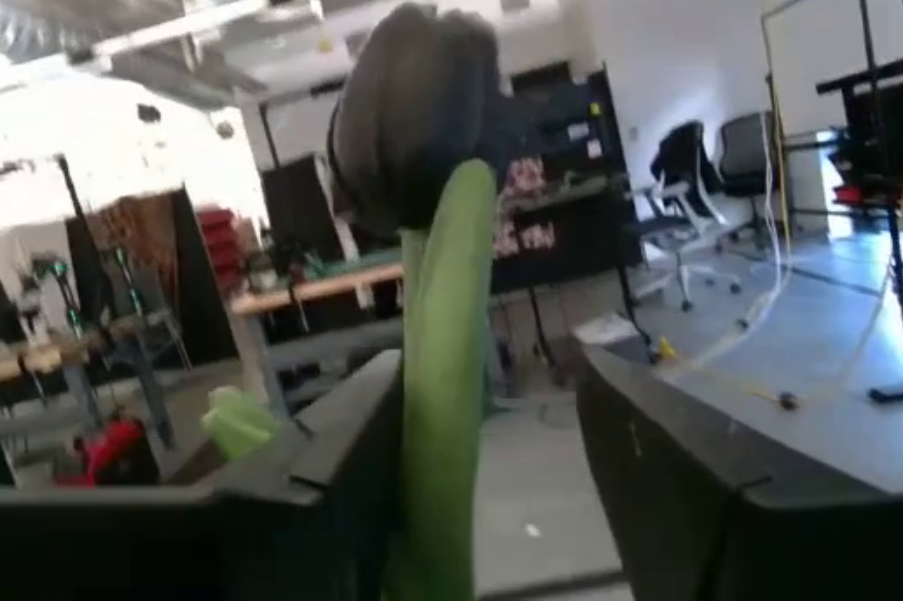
The horizontal and vertical correction to target the black tulip near <409, 121> is 2 cm left and 5 cm up.
